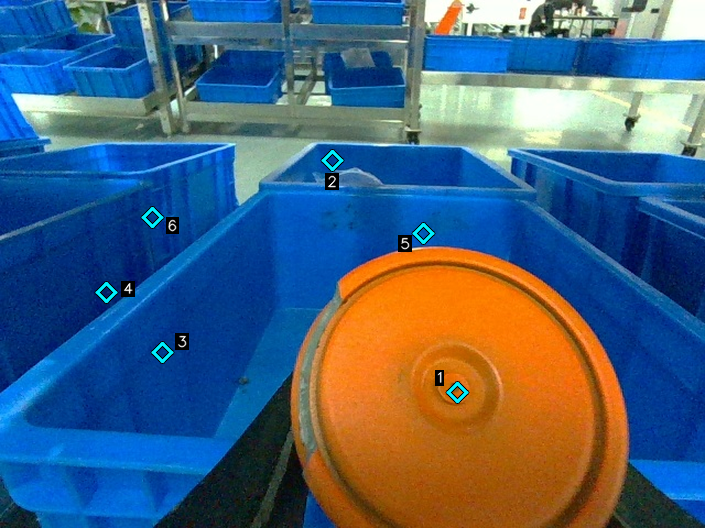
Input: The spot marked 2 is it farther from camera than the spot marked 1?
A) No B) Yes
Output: B
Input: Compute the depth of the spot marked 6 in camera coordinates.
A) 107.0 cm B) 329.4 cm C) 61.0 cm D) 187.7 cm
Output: C
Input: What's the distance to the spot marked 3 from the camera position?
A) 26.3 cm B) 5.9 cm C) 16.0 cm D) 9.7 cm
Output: A
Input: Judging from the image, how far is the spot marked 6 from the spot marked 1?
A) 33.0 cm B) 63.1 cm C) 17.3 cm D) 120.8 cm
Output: B
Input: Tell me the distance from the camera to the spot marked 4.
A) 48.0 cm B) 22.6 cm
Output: A
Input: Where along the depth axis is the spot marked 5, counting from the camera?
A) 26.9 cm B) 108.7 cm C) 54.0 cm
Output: C
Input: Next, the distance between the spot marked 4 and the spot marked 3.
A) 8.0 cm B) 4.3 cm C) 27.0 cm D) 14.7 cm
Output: C
